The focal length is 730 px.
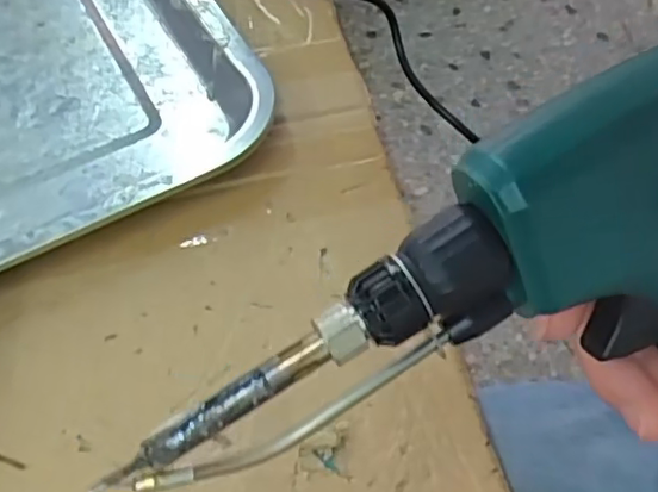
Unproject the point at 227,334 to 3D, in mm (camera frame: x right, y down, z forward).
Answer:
(-38, 33, 284)

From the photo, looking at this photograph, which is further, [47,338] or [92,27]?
[92,27]

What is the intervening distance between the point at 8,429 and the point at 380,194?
0.543ft

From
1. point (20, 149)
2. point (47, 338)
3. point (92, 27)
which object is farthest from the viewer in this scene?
point (92, 27)

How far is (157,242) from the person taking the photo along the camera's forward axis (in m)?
0.309

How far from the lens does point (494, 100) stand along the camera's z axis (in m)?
1.482

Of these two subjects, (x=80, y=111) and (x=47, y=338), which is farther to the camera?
(x=80, y=111)

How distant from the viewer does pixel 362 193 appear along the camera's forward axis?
0.316 metres

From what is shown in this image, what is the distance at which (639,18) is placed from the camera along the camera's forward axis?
1576 mm

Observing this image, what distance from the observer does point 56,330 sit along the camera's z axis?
291 mm

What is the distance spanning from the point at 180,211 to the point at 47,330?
0.227ft

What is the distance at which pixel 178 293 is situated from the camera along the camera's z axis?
0.295 metres

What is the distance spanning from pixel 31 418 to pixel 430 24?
152.2cm

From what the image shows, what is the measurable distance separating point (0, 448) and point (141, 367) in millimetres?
52

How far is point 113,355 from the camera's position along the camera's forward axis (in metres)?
0.283

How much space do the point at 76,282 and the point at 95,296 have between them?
11 millimetres

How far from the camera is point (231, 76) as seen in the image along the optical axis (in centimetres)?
34.0

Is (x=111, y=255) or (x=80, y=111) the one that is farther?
(x=80, y=111)

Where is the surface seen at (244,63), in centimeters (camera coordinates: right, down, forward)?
(-3.8, -8.5, 33.7)

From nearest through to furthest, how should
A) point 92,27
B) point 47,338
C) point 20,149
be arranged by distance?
point 47,338 < point 20,149 < point 92,27

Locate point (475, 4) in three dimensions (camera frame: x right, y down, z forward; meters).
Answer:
(0.348, -0.578, 1.689)

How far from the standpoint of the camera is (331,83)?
1.167 ft

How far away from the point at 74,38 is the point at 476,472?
29.1cm
